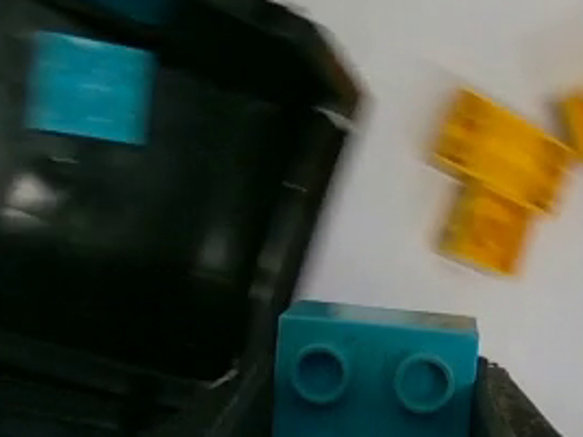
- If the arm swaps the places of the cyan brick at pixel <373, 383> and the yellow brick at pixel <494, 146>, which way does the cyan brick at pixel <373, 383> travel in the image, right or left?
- Right
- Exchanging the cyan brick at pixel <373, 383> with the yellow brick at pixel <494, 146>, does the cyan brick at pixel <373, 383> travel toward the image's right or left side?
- Right
